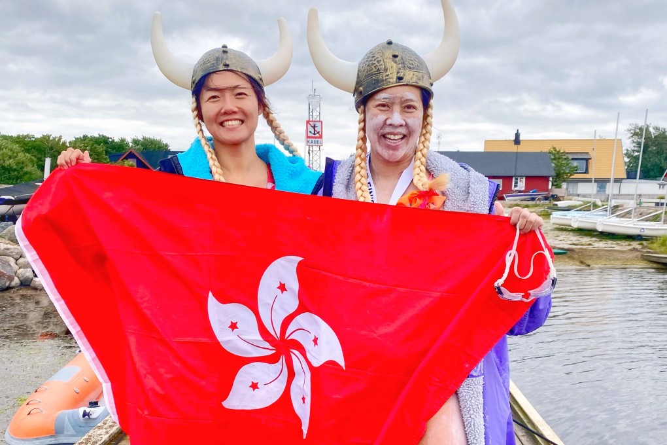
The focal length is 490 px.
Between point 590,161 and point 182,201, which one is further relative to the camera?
point 590,161

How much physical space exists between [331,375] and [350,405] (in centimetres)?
15

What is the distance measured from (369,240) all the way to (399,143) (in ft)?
1.74

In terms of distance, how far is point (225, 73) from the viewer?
2670 mm

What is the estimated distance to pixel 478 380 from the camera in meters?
2.12

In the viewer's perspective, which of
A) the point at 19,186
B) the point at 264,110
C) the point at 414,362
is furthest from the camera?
the point at 19,186

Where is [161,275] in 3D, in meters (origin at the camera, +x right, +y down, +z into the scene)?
(-0.83, 0.25, 2.37)

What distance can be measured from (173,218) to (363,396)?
1237 mm

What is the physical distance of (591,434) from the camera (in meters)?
6.53

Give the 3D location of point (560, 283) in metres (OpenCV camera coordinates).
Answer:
(6.69, 1.78, 14.49)

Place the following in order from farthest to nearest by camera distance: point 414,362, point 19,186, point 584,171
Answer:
1. point 584,171
2. point 19,186
3. point 414,362

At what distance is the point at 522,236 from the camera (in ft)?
6.82

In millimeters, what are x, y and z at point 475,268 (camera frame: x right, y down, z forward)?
(619, 202, 2152)

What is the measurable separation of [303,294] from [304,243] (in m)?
0.24

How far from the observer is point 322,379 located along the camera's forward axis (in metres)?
2.21

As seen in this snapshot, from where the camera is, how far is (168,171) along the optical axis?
284cm

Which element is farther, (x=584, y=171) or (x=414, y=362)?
(x=584, y=171)

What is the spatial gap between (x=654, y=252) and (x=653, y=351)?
11.2 meters

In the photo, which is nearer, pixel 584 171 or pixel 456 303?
pixel 456 303

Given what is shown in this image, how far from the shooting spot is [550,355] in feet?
28.8

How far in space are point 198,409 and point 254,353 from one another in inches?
13.8

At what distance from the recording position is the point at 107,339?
8.24 ft

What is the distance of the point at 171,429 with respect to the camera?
225 cm
